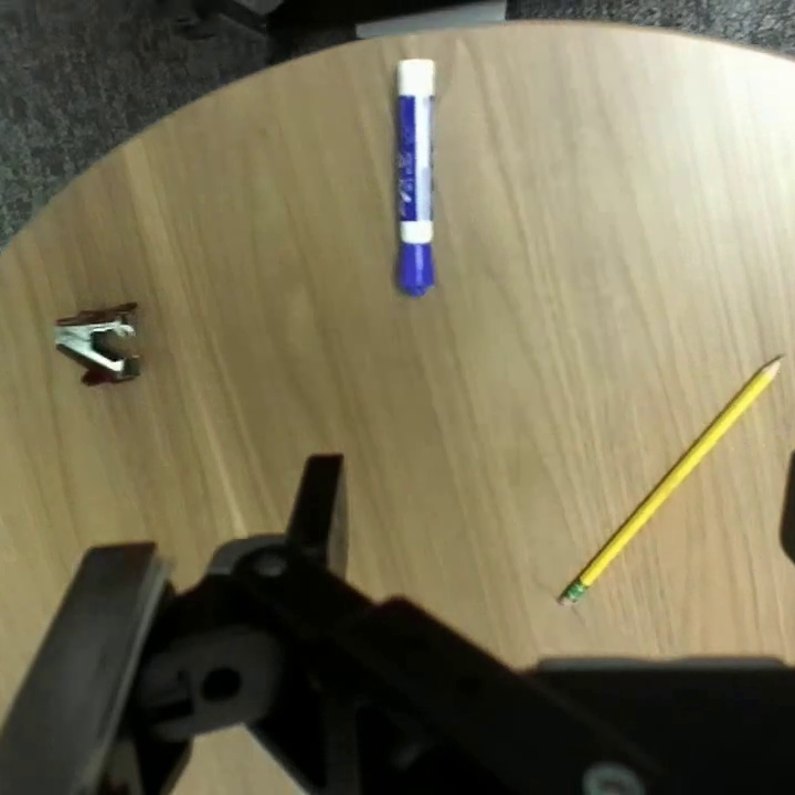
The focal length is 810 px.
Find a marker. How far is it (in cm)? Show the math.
Location: (417, 70)
Opposite edges: (416, 59), (416, 296)
Span in pixels = 296 - 59 = 237 px
Real span: about 12.5 cm
Depth = focal length * real span / span in pixels = 810 * 12.5 / 237 = 42.7 cm
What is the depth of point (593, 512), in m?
0.479
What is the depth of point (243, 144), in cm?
46.3
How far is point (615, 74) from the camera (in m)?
0.419
